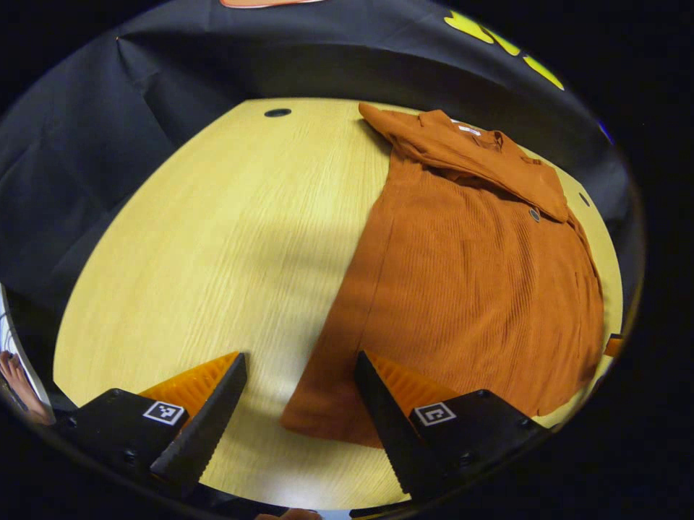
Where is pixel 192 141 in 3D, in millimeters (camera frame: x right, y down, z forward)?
(-264, -250, 295)

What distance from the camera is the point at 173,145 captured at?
268 mm

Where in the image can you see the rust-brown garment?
(468,289)

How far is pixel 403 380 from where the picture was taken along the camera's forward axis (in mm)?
107

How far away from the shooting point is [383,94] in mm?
385

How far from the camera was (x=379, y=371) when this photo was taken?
0.116 metres

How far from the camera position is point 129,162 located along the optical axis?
0.679ft

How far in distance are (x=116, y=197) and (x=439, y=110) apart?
2.117 feet

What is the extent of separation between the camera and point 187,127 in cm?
26.5

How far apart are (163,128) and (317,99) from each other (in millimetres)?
330

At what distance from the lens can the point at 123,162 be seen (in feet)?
0.652

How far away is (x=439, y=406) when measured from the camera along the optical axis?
74 millimetres

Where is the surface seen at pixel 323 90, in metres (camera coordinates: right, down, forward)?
(-0.029, -0.430, 0.384)

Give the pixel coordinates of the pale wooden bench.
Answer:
(221, 239)
